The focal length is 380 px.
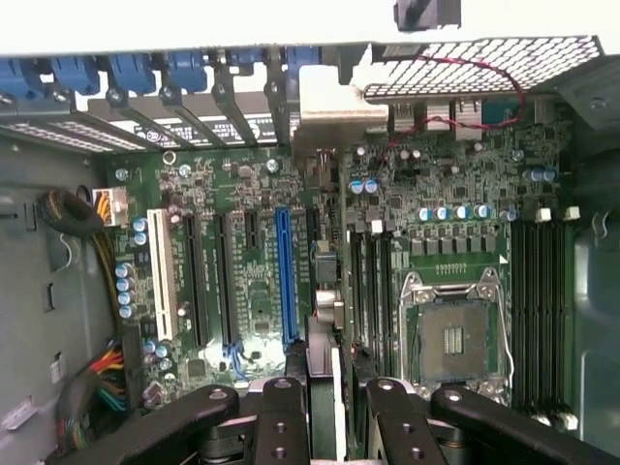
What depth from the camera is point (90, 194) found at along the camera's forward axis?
0.245 m

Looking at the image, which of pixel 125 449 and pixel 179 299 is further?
pixel 179 299

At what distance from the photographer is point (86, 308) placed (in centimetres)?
23.2

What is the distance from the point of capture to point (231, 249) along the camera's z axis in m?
0.258

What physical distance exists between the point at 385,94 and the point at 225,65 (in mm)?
107

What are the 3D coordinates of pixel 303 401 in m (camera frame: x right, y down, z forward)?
(-0.001, 0.043, 0.099)

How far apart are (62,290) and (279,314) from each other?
0.131 metres

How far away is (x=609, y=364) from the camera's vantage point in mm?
248

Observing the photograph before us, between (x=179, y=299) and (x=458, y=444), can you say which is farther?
(x=179, y=299)

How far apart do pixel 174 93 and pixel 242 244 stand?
0.424 feet

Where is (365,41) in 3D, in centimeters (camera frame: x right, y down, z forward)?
(1.6, -5.6, 10.8)

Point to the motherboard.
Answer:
[243,292]

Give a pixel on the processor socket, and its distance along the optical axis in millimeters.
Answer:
(455,339), 271 millimeters

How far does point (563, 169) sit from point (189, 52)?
0.259 meters

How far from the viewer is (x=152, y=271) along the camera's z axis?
0.847ft

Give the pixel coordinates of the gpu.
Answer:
(328, 310)

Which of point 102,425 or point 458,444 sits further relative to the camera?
point 102,425

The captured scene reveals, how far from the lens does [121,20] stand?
10.3 cm

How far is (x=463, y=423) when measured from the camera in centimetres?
9.2

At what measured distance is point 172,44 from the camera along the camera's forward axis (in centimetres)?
10.4
